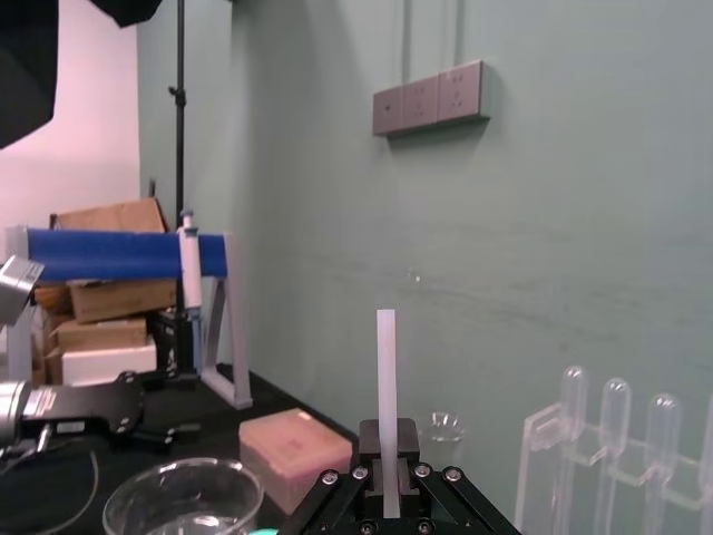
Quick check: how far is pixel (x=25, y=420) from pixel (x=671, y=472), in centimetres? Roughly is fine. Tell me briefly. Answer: ~48 cm
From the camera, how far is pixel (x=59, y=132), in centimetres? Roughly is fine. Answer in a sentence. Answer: It's roughly 228 cm from the lens.
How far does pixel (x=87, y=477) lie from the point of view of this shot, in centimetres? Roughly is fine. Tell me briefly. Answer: Somewhere near 50 cm.
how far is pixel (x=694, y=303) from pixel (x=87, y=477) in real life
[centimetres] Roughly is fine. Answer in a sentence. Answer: I get 75 cm.
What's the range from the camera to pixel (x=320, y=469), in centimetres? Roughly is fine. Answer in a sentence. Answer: Its depth is about 46 cm.
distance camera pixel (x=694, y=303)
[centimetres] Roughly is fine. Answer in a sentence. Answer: I'd say 53 cm.
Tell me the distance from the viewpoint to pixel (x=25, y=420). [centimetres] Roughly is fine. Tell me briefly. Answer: Somewhere near 38 cm.
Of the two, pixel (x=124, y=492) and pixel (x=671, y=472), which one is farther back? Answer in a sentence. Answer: Pixel (x=124, y=492) is further away.
